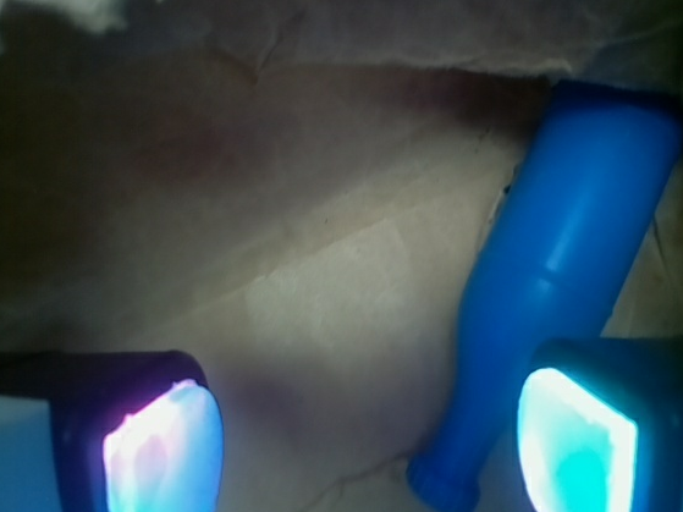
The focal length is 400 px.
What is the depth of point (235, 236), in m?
0.12
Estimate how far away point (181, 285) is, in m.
0.11
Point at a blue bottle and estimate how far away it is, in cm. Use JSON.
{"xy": [558, 253], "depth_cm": 8.7}
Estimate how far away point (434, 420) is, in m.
0.11
